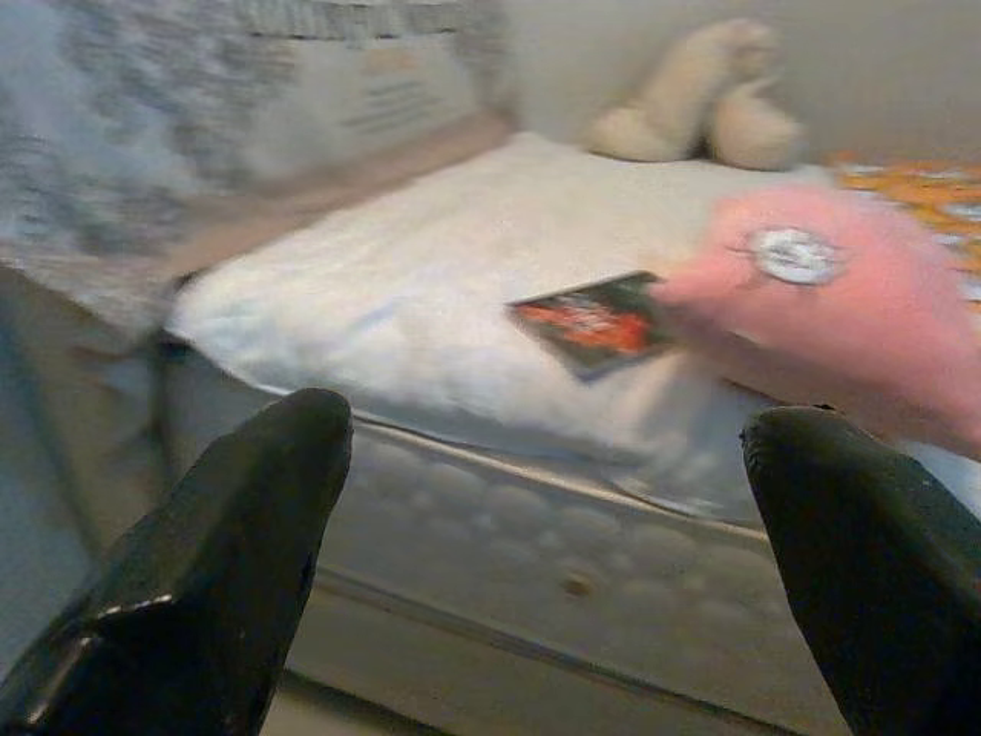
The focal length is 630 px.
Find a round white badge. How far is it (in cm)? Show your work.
Pixel: (791, 253)
Edge pixels: (751, 256), (836, 256)
Apparent size = 836 − 751 = 85 px
Physical size ≈ 6.4 cm
Distance = focal length × physical size / apparent size = 630 × 6.4 / 85 = 47.4 cm
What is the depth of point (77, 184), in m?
0.629
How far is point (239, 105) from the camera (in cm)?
82.1
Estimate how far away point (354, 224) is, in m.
0.910
